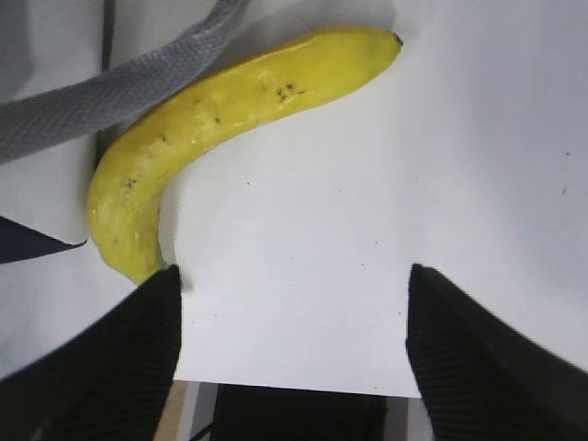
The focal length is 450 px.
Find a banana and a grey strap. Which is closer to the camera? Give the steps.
Banana: at (309, 73), depth ≈ 21.1 cm
Grey strap: at (39, 121), depth ≈ 15.5 cm
Compare the depths: 15.5 < 21.1
Answer: grey strap
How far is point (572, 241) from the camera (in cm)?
24.7
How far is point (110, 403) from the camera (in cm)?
7.8
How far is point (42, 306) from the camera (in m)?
0.334
